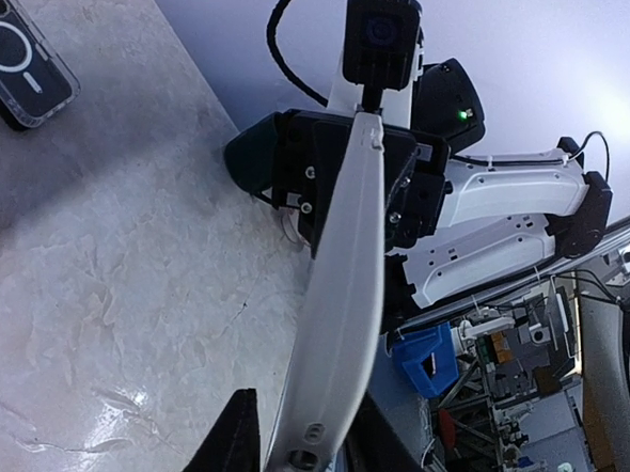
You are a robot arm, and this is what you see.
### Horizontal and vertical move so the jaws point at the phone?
225 mm to the left and 107 mm up

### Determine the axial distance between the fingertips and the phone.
186 mm

